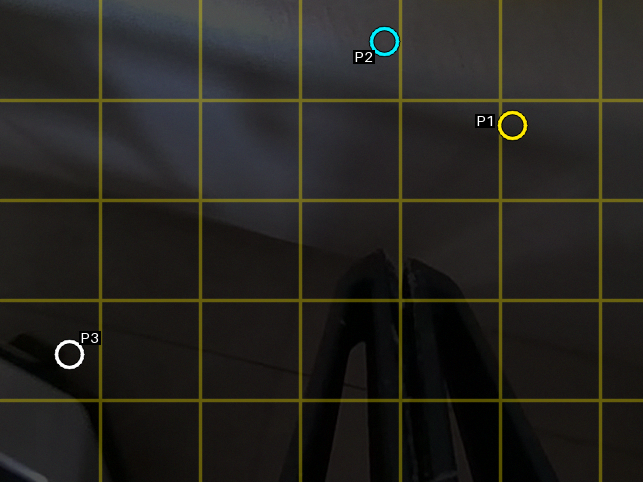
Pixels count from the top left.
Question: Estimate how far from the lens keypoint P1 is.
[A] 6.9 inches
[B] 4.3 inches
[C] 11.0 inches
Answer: [C]

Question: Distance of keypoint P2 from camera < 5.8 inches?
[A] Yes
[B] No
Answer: [B]

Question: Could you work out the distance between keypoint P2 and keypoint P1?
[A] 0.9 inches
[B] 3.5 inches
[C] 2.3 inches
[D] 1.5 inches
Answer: [C]

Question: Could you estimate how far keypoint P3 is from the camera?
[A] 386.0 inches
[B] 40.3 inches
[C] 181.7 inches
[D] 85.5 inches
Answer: [B]

